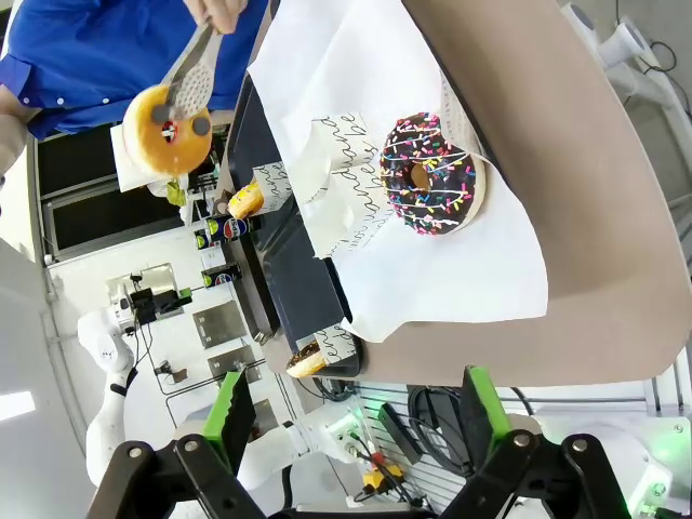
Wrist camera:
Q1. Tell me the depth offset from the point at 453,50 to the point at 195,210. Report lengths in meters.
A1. Depth difference is 2.639 m.

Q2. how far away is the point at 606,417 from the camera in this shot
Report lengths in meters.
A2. 0.367 m.

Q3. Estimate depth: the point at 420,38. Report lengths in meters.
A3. Estimated at 0.255 m.

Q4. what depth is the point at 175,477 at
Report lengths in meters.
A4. That's 0.084 m.

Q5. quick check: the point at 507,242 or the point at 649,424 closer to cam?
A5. The nearer one is the point at 507,242.

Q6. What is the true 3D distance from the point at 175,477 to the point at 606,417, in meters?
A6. About 0.467 m apart.

